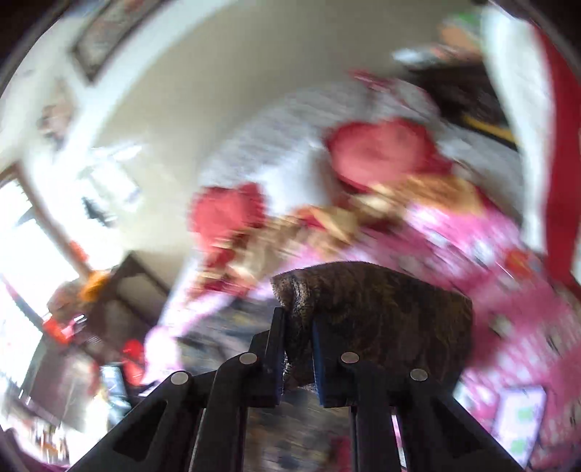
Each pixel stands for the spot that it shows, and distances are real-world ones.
> Determine the distance from point 419,209 to point 215,380. Answer in a sentence.
The straight-line distance between point 419,209 and point 215,380 is 50.4 cm.
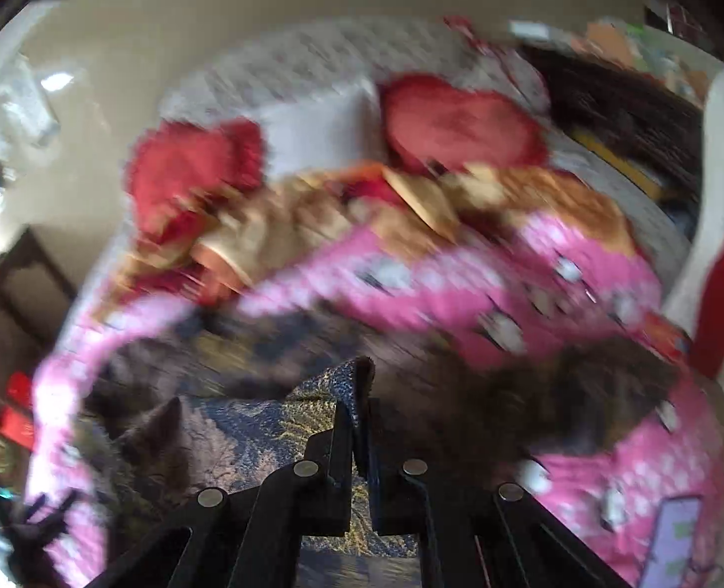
> Determine the distance from point 313,125 to point 544,321. Answer in a sentence.
The straight-line distance between point 313,125 and point 544,321 is 59.3 cm.
